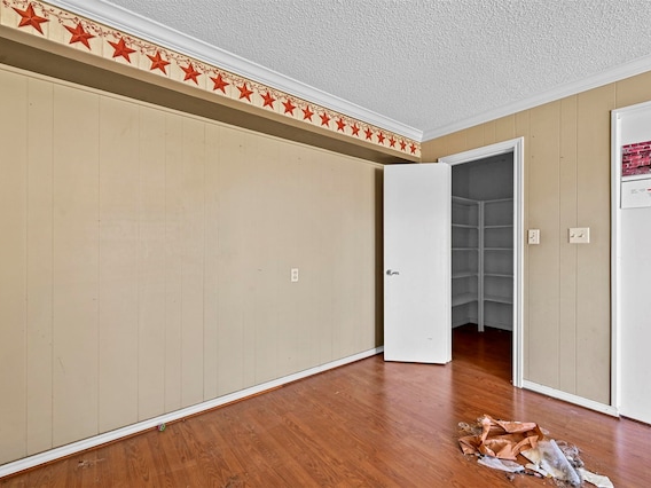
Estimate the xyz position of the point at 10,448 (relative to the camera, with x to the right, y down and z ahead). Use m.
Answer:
(-1.69, 1.10, 1.70)

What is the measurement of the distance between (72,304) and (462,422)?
2.63 metres

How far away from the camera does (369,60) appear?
2181 mm

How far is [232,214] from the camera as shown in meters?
2.51

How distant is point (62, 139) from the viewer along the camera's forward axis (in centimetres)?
184

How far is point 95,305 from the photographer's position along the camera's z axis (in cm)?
194

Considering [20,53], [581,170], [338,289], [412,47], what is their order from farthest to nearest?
[338,289], [581,170], [412,47], [20,53]

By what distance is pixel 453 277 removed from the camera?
441cm

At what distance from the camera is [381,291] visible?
3658 millimetres

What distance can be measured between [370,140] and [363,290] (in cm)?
158

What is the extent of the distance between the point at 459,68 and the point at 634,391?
257 cm

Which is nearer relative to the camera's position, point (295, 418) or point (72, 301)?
point (72, 301)

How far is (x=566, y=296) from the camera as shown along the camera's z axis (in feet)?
8.37

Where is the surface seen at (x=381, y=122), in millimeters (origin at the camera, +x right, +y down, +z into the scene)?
(555, -1219, 3192)

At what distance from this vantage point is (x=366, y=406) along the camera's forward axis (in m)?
2.46

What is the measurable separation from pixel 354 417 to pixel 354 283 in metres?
1.40

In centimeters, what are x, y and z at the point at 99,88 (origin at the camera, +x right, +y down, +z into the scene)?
(-139, -95, 194)

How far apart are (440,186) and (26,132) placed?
325cm

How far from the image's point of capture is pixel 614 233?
2.30 meters

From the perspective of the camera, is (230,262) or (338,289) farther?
(338,289)

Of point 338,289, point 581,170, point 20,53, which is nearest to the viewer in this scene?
point 20,53

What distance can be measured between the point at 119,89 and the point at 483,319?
16.3 feet

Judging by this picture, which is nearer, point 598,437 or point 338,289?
point 598,437
